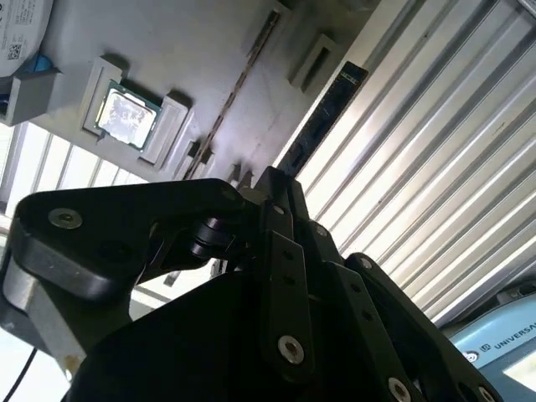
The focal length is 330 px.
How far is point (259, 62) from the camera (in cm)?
21.7
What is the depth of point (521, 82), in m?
0.230
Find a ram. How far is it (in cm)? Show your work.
Position in the image: (322, 118)
Opposite edges: (312, 112), (332, 125)
Size in pixels = √((332 - 312)² + (125 - 112)²) = 24 px
Actual size ≈ 1.1 cm
Depth = focal length × actual size / size in pixels = 330 × 1.1 / 24 = 15.1 cm
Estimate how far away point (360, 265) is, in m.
0.110
